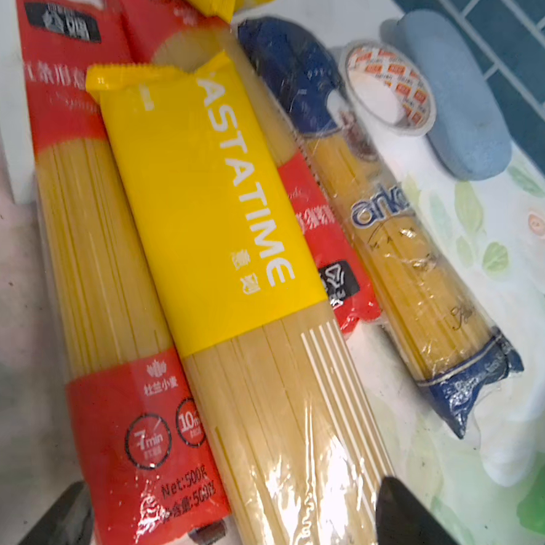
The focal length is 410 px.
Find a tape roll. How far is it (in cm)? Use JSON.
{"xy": [393, 87], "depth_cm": 35.7}
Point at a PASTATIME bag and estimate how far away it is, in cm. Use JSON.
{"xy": [218, 213], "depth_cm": 20.6}
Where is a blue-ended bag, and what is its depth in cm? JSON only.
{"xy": [411, 237], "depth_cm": 26.5}
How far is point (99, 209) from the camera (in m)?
0.203
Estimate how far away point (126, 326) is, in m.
0.189
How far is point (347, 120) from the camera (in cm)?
28.0
